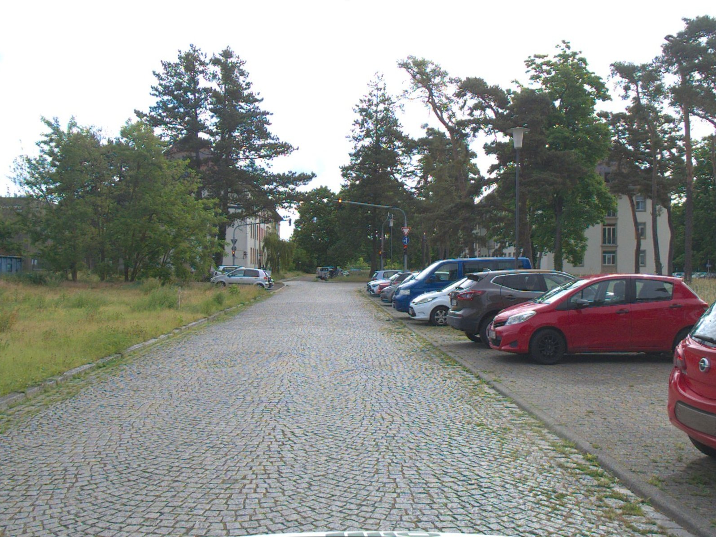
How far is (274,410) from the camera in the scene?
7.79 m

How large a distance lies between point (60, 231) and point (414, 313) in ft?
91.7

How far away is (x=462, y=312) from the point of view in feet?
51.3

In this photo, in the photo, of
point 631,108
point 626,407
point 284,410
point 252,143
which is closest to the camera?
point 284,410

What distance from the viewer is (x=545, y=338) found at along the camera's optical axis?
12493mm

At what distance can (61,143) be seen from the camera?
44.0m

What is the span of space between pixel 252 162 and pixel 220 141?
8.77 meters

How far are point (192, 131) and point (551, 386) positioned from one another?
56995mm

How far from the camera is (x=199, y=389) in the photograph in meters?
9.30

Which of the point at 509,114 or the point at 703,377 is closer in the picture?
the point at 703,377

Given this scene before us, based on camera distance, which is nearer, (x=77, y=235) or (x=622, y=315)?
(x=622, y=315)

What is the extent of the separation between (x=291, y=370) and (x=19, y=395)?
3.90 m

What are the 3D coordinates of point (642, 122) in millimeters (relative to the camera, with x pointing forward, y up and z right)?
(74735, 14250, 29204)

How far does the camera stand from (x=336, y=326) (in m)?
20.3

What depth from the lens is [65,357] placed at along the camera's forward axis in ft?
37.3

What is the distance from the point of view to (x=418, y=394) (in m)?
9.06

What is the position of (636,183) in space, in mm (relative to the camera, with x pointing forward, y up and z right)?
(78673, 8736, 30128)

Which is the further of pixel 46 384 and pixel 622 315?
pixel 622 315

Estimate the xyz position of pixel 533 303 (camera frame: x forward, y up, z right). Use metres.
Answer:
(12.96, -0.60, 3.14)

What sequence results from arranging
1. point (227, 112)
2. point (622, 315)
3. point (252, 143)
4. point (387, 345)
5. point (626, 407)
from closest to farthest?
1. point (626, 407)
2. point (622, 315)
3. point (387, 345)
4. point (227, 112)
5. point (252, 143)

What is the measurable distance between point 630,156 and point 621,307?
7312 cm

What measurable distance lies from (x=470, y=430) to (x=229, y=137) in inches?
2554

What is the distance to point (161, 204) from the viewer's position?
142ft
